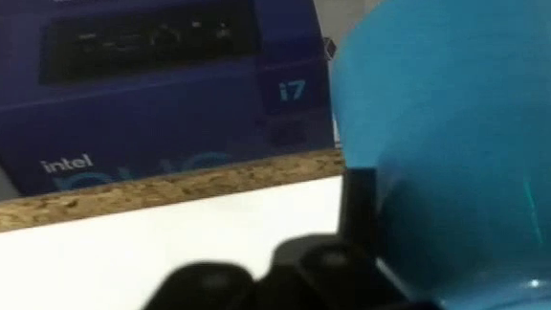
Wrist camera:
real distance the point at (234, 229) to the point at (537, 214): 0.122 m.
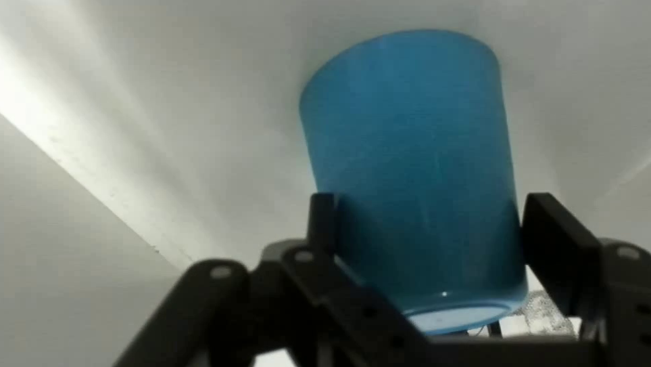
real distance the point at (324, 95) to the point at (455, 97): 0.043 m.
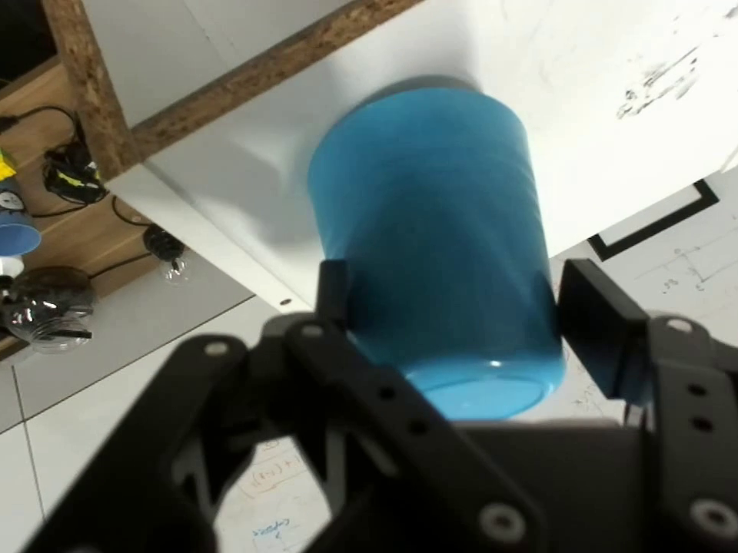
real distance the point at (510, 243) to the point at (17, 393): 1.632 m.
